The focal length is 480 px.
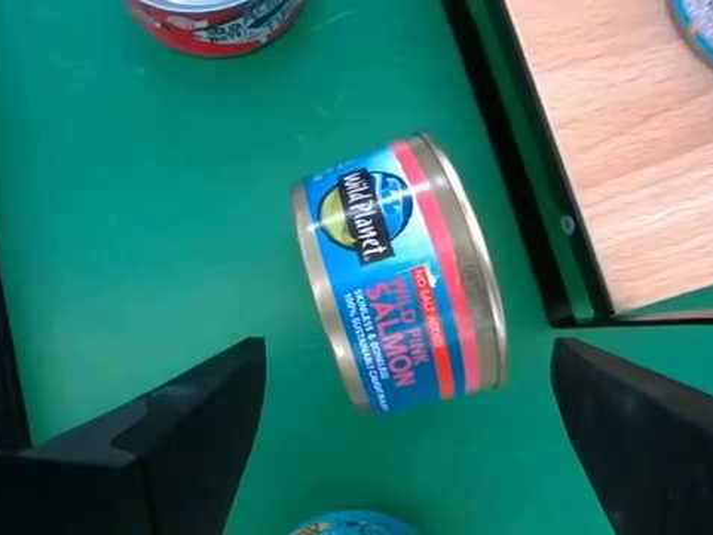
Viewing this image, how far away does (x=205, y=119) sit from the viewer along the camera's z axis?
8.13 inches

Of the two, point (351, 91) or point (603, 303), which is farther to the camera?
point (351, 91)

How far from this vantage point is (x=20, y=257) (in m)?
0.194

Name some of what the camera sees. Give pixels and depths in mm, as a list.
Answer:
- salmon tin (401, 271): 121 mm

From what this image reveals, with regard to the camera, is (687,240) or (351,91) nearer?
(687,240)

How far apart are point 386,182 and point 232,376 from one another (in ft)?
0.225

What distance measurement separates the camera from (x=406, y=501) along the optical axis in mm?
192

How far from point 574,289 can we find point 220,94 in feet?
0.544

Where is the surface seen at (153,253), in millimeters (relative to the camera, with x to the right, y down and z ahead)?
(-84, -6, 198)

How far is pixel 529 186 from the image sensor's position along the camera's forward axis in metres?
0.190

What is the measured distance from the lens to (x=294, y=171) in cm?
20.6

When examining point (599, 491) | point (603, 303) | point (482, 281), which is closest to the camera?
point (599, 491)

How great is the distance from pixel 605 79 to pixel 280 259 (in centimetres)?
13.9

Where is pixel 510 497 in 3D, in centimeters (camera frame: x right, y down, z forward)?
(6.2, 9.3, 19.4)

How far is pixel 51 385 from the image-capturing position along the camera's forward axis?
0.619 ft

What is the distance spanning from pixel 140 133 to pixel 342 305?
0.455 ft

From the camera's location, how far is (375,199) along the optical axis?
0.413 feet

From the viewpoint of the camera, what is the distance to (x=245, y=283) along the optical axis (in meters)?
0.199
